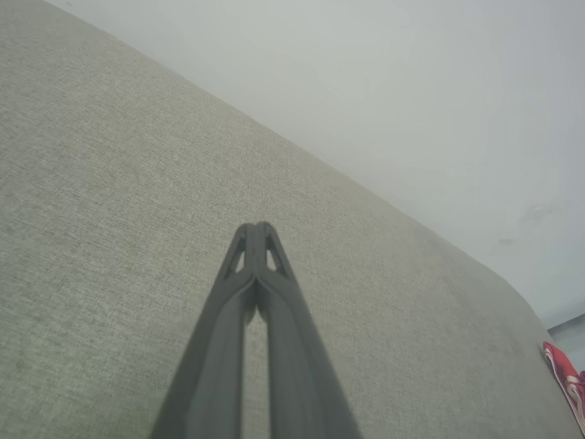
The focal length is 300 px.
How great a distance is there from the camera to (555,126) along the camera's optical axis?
0.63m

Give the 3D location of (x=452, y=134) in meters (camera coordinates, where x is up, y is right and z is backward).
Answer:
(0.180, 0.337, -0.645)

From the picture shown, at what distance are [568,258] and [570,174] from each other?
30.9cm

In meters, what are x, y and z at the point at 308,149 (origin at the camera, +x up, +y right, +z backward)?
(0.158, 0.035, -0.669)

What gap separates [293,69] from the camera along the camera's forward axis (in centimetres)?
56.4

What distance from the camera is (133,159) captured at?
0.756 feet

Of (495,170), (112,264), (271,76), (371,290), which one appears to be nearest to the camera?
(112,264)

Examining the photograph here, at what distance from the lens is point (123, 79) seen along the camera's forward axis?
30.0 cm

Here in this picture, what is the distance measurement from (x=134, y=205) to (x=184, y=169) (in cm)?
6.7

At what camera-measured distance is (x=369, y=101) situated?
601mm

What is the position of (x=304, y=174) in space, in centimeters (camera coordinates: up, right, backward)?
(6.0, 1.5, -39.0)

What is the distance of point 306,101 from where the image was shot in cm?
60.3

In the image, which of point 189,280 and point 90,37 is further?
point 90,37

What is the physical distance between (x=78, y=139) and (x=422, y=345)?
1.159ft

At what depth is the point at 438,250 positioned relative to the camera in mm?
489

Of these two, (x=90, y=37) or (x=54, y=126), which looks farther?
(x=90, y=37)

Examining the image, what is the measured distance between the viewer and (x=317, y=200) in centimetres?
36.2

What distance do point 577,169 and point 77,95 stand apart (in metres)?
0.95

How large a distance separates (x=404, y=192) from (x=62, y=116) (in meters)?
0.69

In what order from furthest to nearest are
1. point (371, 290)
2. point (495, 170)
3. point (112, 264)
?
point (495, 170) > point (371, 290) > point (112, 264)

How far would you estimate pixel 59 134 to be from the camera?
0.668 feet

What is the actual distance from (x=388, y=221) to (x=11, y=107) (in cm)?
43.6

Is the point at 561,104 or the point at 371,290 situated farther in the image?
the point at 561,104
